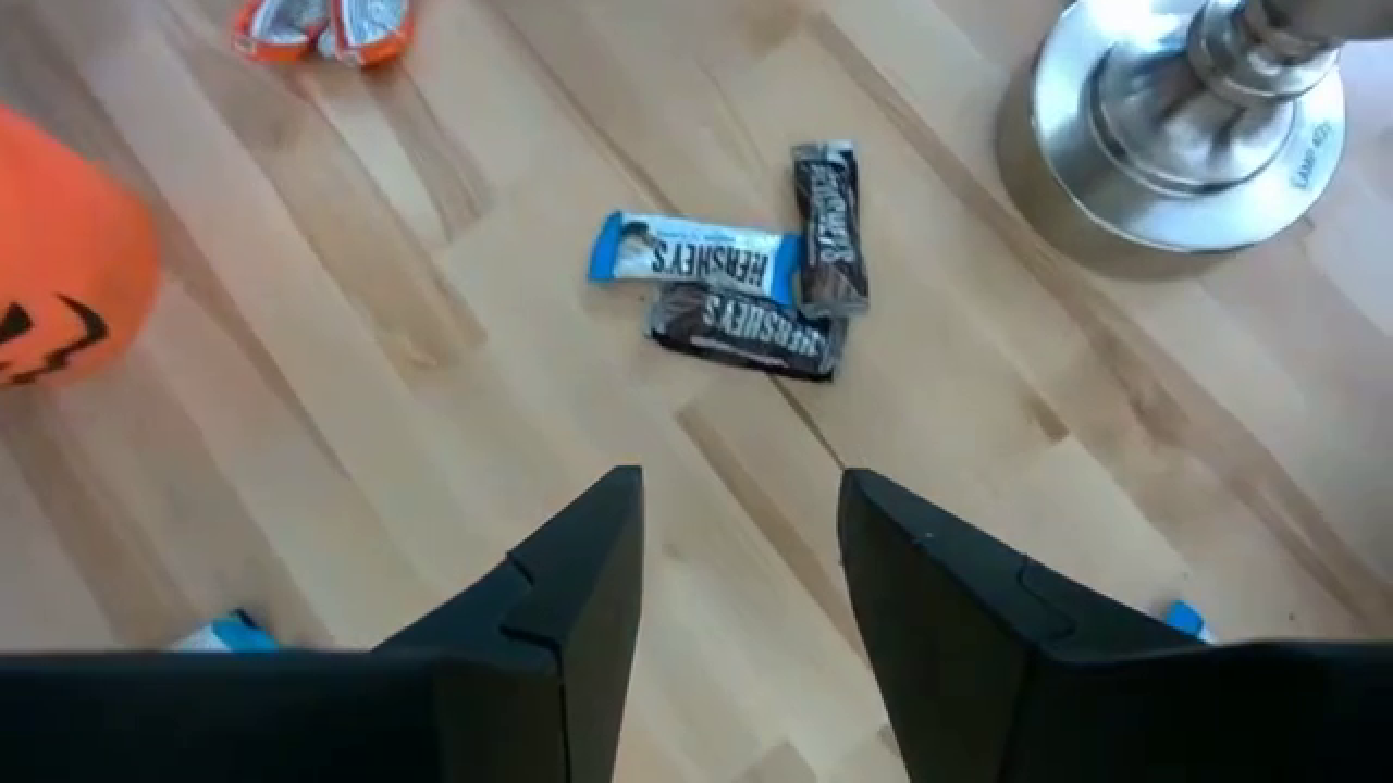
Query: Need to know how long the dark brown candy bar located at (x=728, y=327) is before moving on.
Result: 8.3 cm.
Query: Would you mind estimating how wide the dark brown candy bar located at (x=728, y=327) is?
Result: 2.8 cm.
